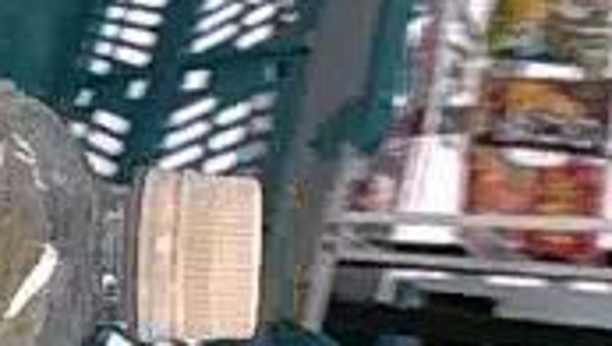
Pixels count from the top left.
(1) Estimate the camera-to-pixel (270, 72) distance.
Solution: About 0.39 metres.
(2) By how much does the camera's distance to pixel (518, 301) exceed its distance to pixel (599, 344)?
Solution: About 0.87 metres.
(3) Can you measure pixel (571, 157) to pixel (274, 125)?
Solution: About 1.13 metres.
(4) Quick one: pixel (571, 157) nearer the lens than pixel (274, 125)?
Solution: No.
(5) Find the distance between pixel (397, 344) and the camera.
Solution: About 2.21 metres.
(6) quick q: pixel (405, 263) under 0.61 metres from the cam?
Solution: No.
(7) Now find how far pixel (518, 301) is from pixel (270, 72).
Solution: About 1.81 metres.
